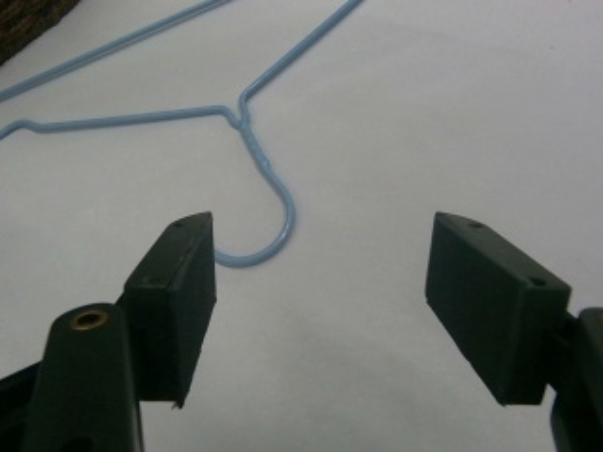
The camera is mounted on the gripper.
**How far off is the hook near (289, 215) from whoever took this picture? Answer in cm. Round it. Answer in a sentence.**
In this image, the depth of the hook near (289, 215) is roughly 20 cm.

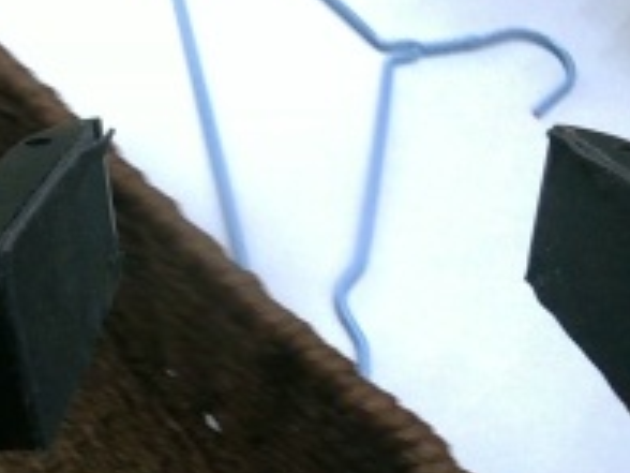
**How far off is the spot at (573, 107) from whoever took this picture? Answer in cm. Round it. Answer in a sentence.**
In this image, the depth of the spot at (573, 107) is roughly 36 cm.

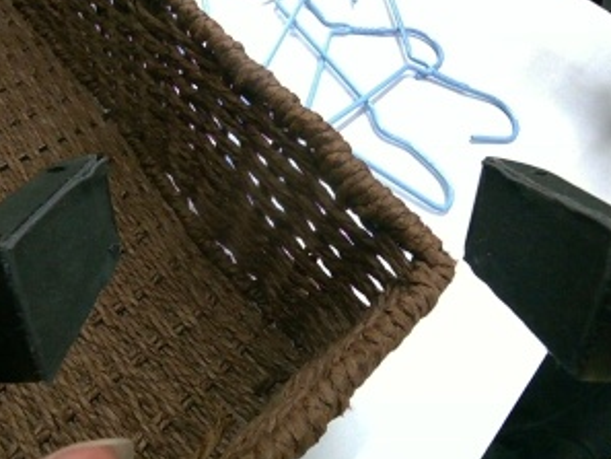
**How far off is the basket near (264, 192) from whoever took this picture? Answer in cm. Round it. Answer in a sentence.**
In this image, the depth of the basket near (264, 192) is roughly 17 cm.

